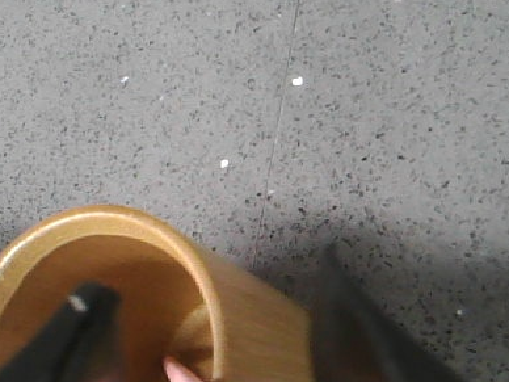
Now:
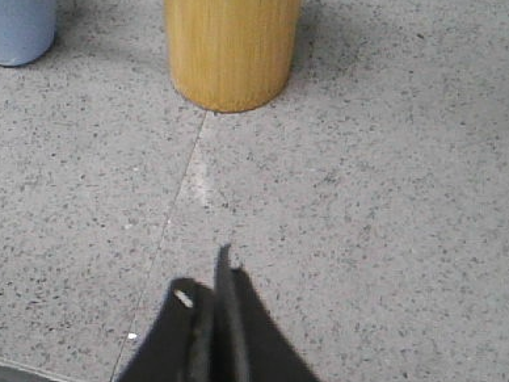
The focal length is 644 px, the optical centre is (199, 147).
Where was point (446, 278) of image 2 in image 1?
out of view
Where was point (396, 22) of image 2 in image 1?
out of view
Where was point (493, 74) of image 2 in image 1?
out of view
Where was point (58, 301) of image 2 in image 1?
out of view
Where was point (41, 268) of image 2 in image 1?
out of view
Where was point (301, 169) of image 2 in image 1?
out of view
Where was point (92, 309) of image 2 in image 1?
out of view
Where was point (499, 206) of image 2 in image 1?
out of view
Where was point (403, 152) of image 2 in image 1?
out of view
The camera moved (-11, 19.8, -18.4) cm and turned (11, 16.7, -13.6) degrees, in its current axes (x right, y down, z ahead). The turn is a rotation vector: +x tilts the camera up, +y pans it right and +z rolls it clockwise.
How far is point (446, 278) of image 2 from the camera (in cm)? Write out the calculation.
Same point in image 1: out of view, so can't triangulate
Estimated depth ≈ 34.1 cm
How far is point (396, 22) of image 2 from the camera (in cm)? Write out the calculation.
Same point in image 1: out of view, so can't triangulate
Estimated depth ≈ 44.9 cm
